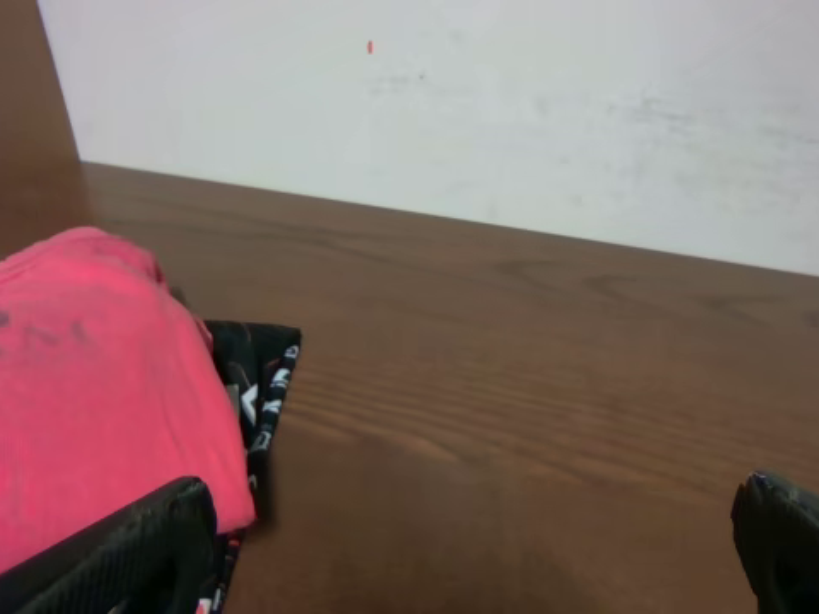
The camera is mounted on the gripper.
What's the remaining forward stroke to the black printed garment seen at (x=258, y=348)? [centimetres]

24.1 centimetres

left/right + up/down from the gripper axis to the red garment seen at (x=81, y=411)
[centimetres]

16.3 centimetres to the left, then 6.6 centimetres down

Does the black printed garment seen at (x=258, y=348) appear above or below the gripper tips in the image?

above

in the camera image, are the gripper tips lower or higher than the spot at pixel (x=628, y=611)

higher

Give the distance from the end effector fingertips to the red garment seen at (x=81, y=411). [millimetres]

209 millimetres

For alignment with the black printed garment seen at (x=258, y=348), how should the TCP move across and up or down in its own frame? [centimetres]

14.2 centimetres to the left, then 11.0 centimetres down

